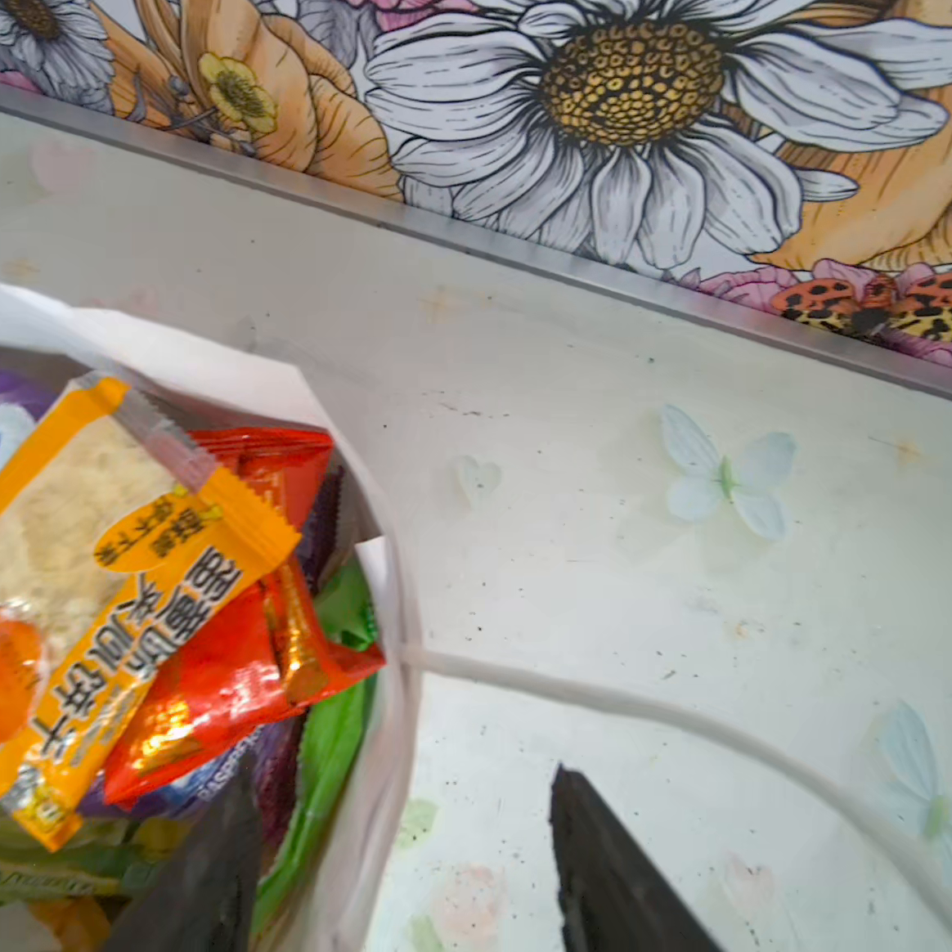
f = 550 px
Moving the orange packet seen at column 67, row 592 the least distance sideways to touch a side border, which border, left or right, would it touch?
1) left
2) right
1)
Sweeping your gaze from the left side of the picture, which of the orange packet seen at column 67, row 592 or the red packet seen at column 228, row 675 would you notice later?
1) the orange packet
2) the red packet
2)
